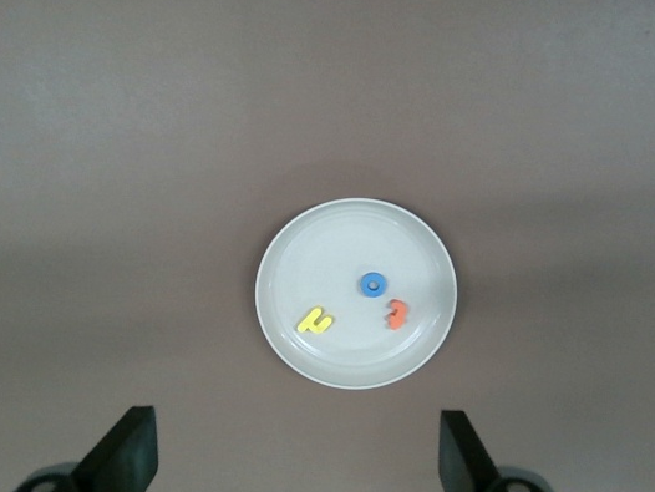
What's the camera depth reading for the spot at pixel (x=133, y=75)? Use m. 0.456 meters
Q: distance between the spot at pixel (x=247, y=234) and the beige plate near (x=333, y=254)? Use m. 0.089 meters
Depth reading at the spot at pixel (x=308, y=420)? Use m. 0.532 meters
